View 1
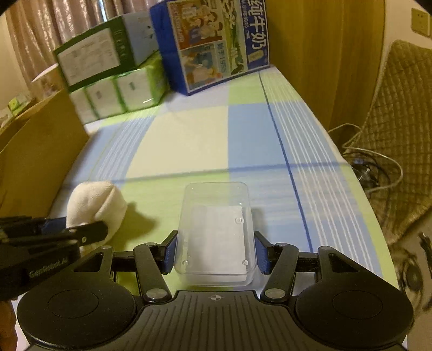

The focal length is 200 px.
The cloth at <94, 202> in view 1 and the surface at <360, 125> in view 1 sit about 37.7 inches from each other.
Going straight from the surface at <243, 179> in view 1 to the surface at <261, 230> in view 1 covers 2.8 inches.
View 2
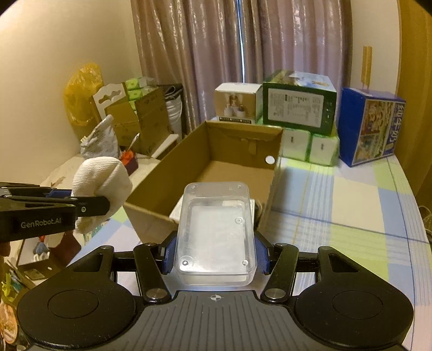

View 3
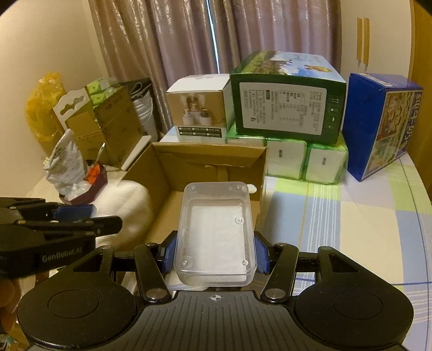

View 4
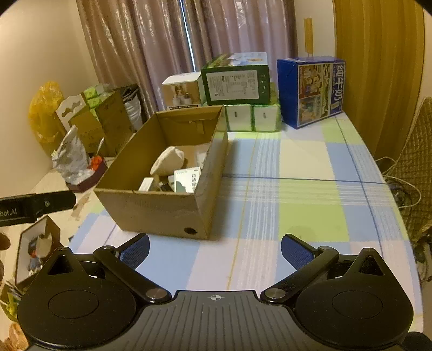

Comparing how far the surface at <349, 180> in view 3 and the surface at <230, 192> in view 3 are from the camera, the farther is the surface at <349, 180> in view 3.
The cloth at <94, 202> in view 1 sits 6.4 inches from the camera.
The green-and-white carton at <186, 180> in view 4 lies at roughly 16.0 inches from the camera.
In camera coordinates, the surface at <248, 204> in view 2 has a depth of 5.7 inches.
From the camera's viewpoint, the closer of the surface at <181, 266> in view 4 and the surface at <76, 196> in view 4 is the surface at <181, 266> in view 4.
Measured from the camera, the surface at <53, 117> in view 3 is 37.1 inches away.
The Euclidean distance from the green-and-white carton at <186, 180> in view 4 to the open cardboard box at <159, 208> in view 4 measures 3.7 inches.
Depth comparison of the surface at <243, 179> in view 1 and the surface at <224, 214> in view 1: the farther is the surface at <243, 179> in view 1.
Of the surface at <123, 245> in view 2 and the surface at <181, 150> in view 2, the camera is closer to the surface at <123, 245> in view 2.
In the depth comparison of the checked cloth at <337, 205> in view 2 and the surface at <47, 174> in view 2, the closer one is the checked cloth at <337, 205> in view 2.
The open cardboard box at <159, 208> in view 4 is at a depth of 13.2 inches.
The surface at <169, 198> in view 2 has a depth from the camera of 17.0 inches.
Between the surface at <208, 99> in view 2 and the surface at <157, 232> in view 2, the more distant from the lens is the surface at <208, 99> in view 2.
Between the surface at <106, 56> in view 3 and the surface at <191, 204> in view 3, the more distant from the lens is the surface at <106, 56> in view 3.
